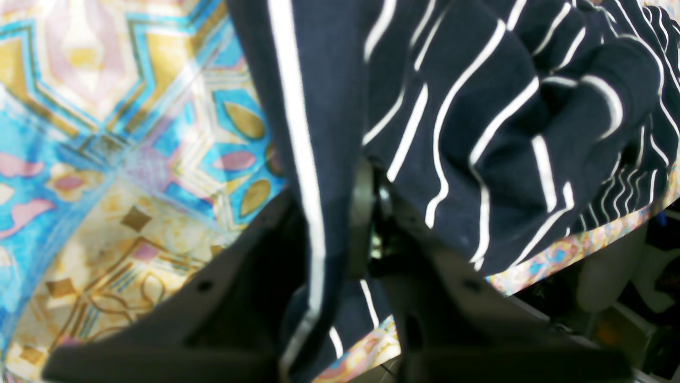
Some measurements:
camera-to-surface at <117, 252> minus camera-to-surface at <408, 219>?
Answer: by 2.1 cm
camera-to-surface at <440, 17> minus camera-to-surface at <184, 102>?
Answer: by 2.6 cm
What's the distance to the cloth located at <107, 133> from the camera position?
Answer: Around 9.8 cm.
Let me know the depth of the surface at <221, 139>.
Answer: The surface at <221, 139> sits about 11.3 cm away.
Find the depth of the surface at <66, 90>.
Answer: About 9.0 cm.
